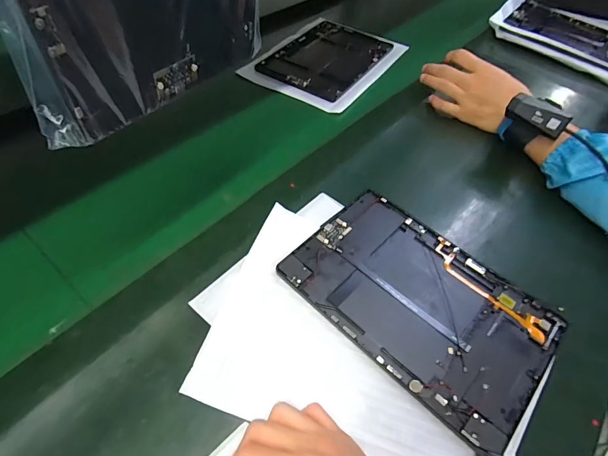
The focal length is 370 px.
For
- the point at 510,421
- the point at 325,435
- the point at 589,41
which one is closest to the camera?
the point at 325,435

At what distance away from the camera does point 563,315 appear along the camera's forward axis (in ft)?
1.135

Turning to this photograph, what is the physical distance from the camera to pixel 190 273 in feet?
1.166

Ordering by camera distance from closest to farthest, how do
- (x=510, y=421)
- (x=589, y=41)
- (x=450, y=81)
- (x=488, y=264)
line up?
(x=510, y=421), (x=488, y=264), (x=450, y=81), (x=589, y=41)

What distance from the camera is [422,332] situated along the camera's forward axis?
1.089ft

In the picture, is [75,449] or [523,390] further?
[523,390]

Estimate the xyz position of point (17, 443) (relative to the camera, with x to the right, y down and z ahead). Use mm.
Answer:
(-206, 154, 264)

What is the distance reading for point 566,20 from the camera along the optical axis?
30.48 inches

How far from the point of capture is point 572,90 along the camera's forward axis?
69.3 centimetres

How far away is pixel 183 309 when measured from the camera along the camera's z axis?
0.334 metres

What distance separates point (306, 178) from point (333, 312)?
0.183 metres

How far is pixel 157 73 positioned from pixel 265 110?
257 millimetres

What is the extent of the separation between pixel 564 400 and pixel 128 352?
1.227 ft

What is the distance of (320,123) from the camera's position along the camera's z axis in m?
0.519

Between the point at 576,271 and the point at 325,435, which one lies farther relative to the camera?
the point at 576,271

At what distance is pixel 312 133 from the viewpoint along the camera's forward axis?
1.639 feet

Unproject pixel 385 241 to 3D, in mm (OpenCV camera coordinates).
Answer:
(87, 15, 391)

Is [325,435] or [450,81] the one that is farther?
[450,81]

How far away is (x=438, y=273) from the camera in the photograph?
0.369 metres

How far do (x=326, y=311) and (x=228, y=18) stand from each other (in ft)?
0.826

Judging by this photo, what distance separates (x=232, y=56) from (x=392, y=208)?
23.0 cm

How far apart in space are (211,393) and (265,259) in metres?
0.128

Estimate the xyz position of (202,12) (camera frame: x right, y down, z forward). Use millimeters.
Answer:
(-69, -147, 252)
